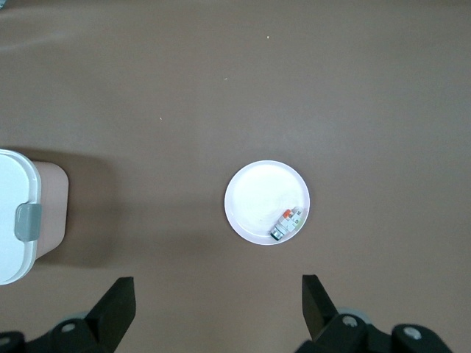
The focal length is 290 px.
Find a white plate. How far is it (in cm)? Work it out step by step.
Location: (267, 187)
Edge pixels: (224, 202), (309, 202)
Span in pixels = 309 − 224 = 85 px
Actual span ≈ 18.4 cm
Depth = focal length × actual span / span in pixels = 290 × 18.4 / 85 = 62.8 cm
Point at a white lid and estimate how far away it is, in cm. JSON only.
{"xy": [20, 180], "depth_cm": 48.0}
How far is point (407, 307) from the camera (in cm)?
63.8
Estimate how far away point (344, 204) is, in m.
0.629
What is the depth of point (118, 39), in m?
0.619
